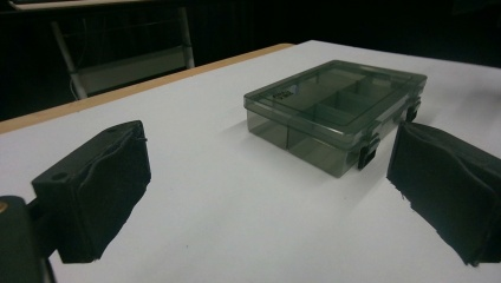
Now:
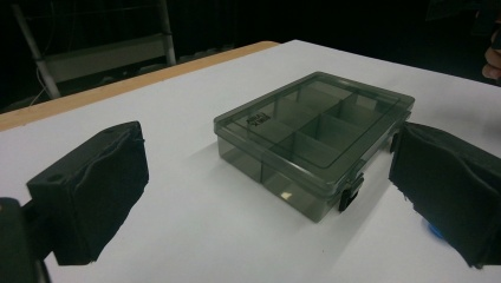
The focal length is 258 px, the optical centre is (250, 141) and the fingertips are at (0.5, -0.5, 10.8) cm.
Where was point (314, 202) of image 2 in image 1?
[336, 162]
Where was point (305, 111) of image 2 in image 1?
[325, 89]
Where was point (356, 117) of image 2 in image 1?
[371, 92]
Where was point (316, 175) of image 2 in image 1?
[336, 129]
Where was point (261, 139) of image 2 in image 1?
[288, 109]
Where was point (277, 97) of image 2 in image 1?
[298, 80]
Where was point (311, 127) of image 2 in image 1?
[330, 101]
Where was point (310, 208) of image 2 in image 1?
[332, 166]
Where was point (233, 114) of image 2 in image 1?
[261, 92]
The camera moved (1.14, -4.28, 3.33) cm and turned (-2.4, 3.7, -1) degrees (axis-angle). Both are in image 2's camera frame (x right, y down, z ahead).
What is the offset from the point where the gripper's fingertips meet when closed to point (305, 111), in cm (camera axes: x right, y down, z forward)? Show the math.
Match in image 1: (325, 89)
Lens distortion: small
With the camera's turn undone = (325, 89) rotated by (2.4, -3.7, 1) degrees = (309, 80)
Disparity in y = 80 - 111 = -31 px
Pixels from centre = 80 - 141 = -61 px
Depth = (focal length * move down - pixels from centre * move ahead) / disparity = (258 * (-4.28) - (-61) * 3.33) / (-31) = (-1104.24 - (-203.13)) / (-31) = -901.11 / (-31) = 29.1 cm
Right of the camera = (x - centre x) * depth / focal length = (305 - 250) * 29.1 / 258 = 6.2 cm
Down from the camera = (y - centre y) * depth / focal length = (111 - 141) * 29.1 / 258 = -3.4 cm
From the fingertips = (right, down, depth) - fingertips = (6.2, -3.4, 29.1) - (0.5, -0.5, 10.8) = (5.7, -2.9, 18.3) cm
If I closed now, would that point be between the fingertips? no
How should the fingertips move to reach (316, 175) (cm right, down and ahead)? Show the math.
Match in image 1: (336, 129)
Lens distortion: small
With the camera's turn undone = (336, 129) rotated by (2.4, -3.7, 1) degrees = (318, 120)
Disparity in y = 120 - 175 = -55 px
Pixels from centre = 120 - 141 = -21 px
Depth = (focal length * move down - pixels from centre * move ahead) / disparity = (258 * (-4.28) - (-21) * 3.33) / (-55) = (-1104.24 - (-69.93)) / (-55) = -1034.31 / (-55) = 18.8 cm
Right of the camera = (x - centre x) * depth / focal length = (316 - 250) * 18.8 / 258 = 4.8 cm
Down from the camera = (y - centre y) * depth / focal length = (175 - 141) * 18.8 / 258 = 2.5 cm
From the fingertips = (right, down, depth) - fingertips = (4.8, 2.5, 18.8) - (0.5, -0.5, 10.8) = (4.3, 3.0, 8.0) cm
If I closed now, would that point be between the fingertips? no
